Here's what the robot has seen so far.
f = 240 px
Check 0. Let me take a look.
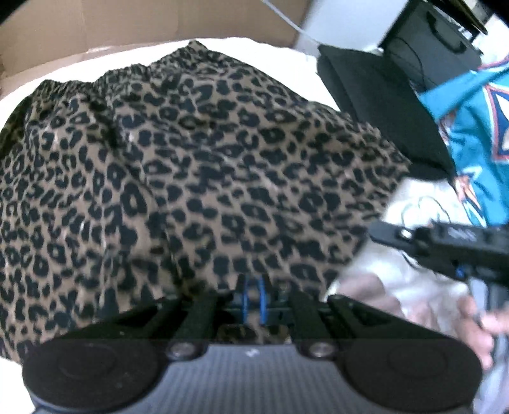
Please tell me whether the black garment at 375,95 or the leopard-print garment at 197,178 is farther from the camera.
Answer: the black garment
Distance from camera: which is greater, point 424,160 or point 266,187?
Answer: point 424,160
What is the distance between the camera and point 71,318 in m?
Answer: approximately 0.138 m
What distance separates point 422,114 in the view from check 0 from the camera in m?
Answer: approximately 0.332 m
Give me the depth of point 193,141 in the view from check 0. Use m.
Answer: approximately 0.226 m
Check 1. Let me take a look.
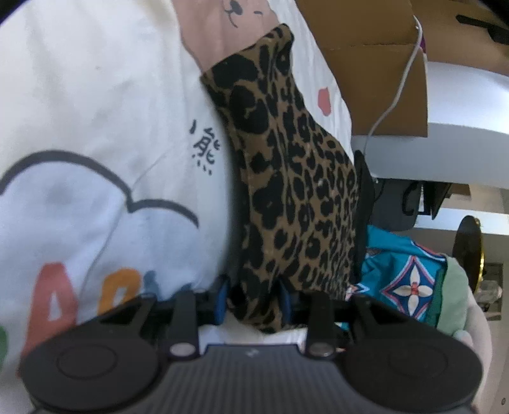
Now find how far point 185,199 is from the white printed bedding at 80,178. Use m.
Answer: approximately 0.053 m
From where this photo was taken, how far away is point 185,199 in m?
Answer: approximately 0.109 m
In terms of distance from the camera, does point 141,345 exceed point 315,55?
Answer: no
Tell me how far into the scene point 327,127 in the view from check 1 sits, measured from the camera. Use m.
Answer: approximately 0.340 m
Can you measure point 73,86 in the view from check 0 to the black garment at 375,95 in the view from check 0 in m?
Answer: approximately 0.447 m
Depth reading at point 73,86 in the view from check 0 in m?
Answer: approximately 0.195 m
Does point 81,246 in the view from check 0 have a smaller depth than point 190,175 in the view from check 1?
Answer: no
